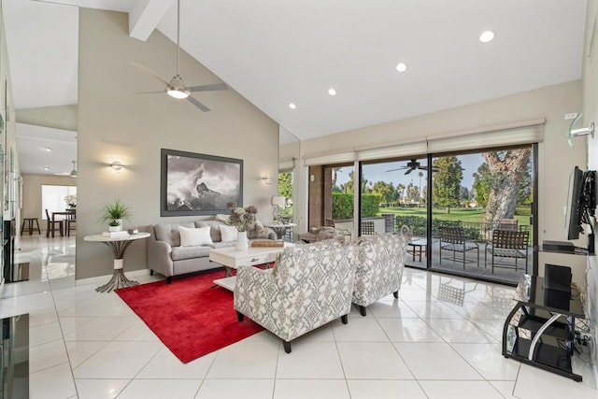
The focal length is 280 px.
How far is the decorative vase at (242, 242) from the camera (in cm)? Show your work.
Opposite edges: (242, 231), (242, 250)
Physical size ≈ 27.1 cm
Size in the image = 250 - 231 = 19 px
Depth = focal length × physical size / size in the image = 280 × 27.1 / 19 = 399.4 cm
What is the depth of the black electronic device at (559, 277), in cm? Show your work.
Opposite edges: (543, 277), (572, 277)
Physical size ≈ 26.7 cm
Size in the image = 572 - 543 = 29 px
Depth = focal length × physical size / size in the image = 280 × 26.7 / 29 = 257.8 cm
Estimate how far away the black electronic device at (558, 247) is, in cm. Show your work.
Opposite edges: (541, 246), (575, 247)
Physical size ≈ 33.2 cm
Size in the image = √((575 - 541)² + (247 - 246)²) = 34 px
Depth = focal length × physical size / size in the image = 280 × 33.2 / 34 = 273.4 cm
